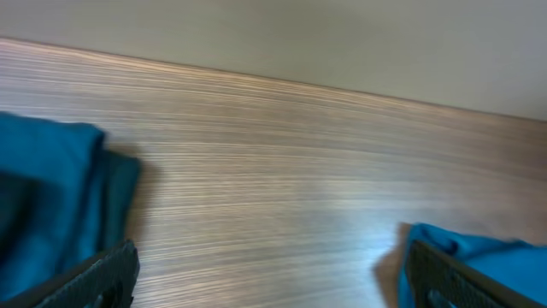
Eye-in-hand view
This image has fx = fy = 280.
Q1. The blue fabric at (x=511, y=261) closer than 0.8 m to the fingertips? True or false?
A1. True

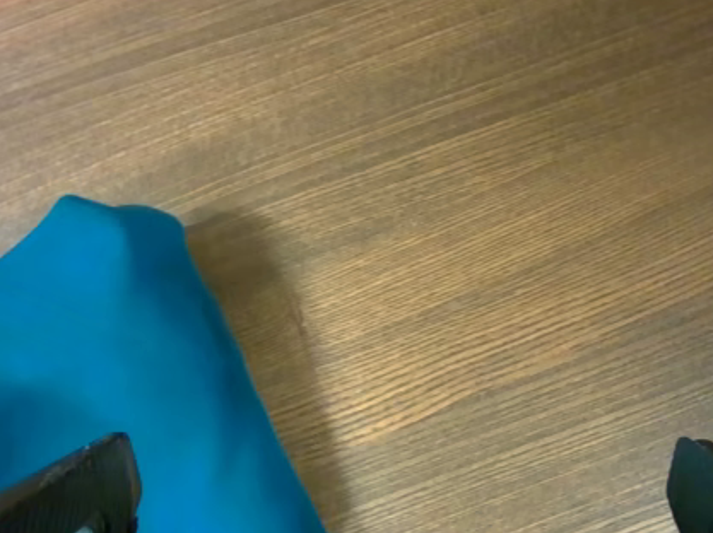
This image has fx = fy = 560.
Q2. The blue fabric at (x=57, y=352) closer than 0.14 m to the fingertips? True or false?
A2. False

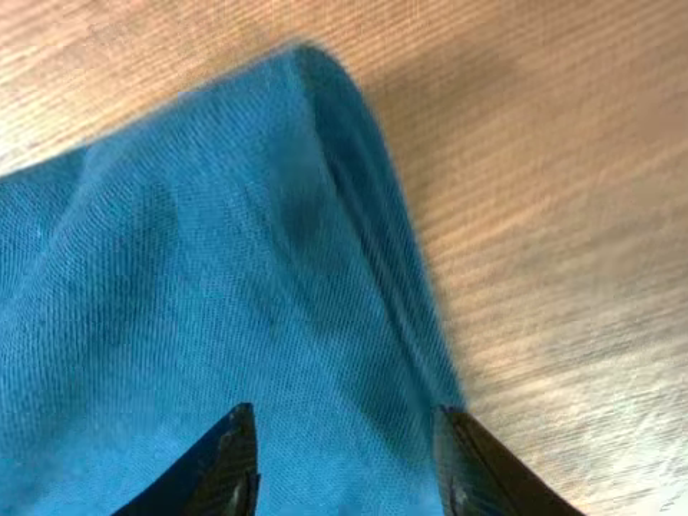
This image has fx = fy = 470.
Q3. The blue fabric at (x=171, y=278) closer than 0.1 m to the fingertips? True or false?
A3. True

